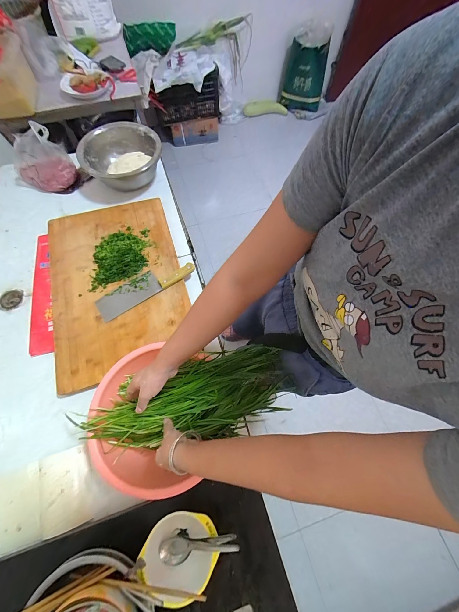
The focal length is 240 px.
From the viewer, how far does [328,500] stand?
0.270m

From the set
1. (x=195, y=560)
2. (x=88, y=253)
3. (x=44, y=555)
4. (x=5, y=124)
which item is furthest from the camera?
(x=5, y=124)

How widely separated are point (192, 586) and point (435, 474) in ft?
1.498

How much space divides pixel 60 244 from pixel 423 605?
6.537 feet

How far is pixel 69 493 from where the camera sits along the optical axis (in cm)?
50.1

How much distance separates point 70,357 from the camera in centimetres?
61.2

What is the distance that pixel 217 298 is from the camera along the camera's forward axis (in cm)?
36.2

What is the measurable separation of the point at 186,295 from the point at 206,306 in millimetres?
322

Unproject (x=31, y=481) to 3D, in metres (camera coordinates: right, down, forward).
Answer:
(-0.440, 0.390, 0.526)

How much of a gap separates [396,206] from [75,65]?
1.670 metres

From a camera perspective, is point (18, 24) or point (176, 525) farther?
point (18, 24)

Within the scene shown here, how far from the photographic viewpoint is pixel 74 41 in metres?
1.205

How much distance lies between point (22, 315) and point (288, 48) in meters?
2.301

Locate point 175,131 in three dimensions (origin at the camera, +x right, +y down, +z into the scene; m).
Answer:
(-0.458, -1.487, 2.016)

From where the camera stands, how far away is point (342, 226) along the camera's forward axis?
0.236 meters

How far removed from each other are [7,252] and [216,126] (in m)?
1.914

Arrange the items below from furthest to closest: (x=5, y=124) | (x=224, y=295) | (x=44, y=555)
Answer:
(x=5, y=124) > (x=44, y=555) > (x=224, y=295)

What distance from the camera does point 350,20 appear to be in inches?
63.78

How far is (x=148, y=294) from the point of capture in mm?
681

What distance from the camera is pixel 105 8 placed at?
1.213 m

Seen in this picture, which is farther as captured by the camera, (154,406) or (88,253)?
(88,253)

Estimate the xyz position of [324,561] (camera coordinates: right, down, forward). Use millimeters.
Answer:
(449, 1206, 1115)

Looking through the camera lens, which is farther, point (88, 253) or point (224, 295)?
point (88, 253)
